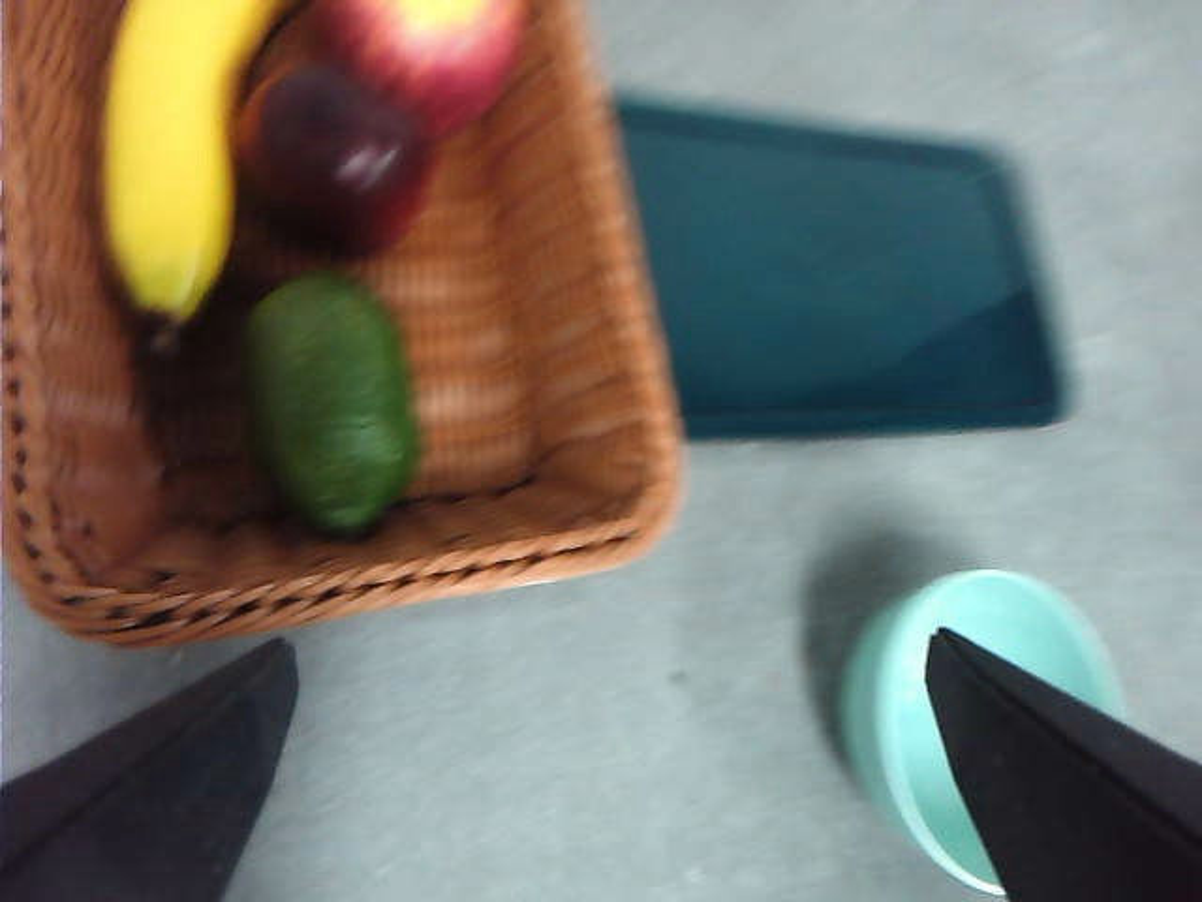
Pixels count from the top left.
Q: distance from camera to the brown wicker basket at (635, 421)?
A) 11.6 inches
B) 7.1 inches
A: A
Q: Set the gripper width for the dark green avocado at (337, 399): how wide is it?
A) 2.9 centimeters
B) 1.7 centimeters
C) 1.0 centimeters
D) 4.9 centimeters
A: D
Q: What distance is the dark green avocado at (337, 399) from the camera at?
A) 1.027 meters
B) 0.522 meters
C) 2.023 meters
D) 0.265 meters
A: D
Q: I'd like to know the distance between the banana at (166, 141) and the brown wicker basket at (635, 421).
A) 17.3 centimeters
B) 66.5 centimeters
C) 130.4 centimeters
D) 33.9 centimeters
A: A
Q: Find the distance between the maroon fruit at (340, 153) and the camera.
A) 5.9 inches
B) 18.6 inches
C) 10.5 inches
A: C
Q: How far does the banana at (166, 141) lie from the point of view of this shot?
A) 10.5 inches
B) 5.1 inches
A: A
